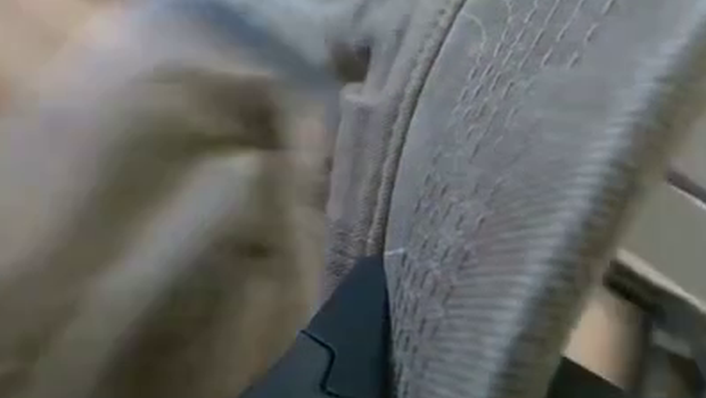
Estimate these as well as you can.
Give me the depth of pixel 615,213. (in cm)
6.0 cm from the camera.
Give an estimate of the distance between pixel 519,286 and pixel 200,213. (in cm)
Close to 33.0 cm.
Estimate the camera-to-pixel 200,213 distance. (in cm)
Estimated at 37.2 cm.
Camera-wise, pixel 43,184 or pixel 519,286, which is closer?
Pixel 519,286 is closer to the camera.
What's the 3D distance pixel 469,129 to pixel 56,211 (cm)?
Best guess: 33.4 cm.
